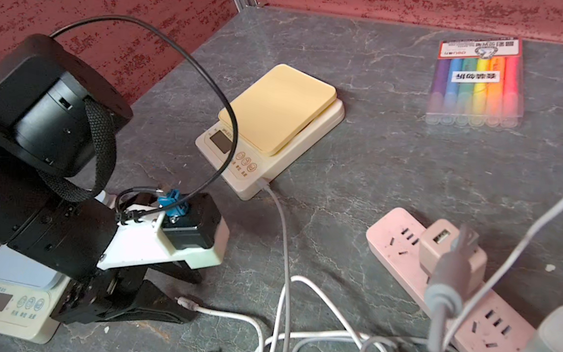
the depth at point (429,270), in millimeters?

approximately 241 mm

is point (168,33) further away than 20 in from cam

yes

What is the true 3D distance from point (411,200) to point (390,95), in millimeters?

approximately 160 mm

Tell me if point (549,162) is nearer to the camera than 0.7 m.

yes

